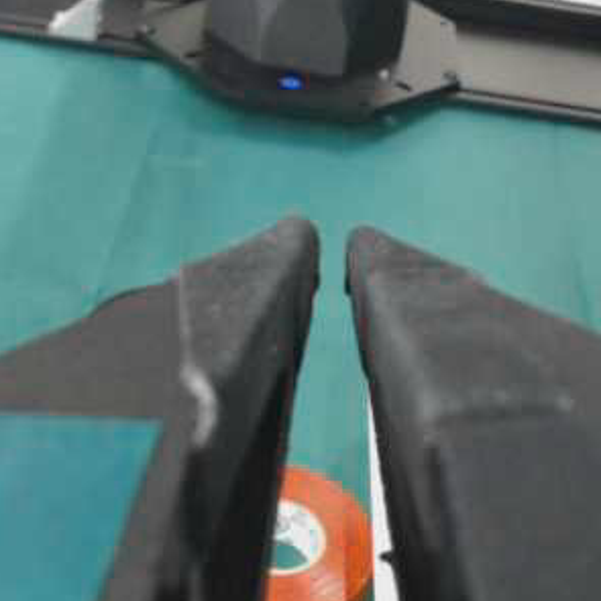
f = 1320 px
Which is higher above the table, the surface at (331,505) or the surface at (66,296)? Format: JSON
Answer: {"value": "surface at (331,505)"}
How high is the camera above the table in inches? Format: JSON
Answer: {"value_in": 15}
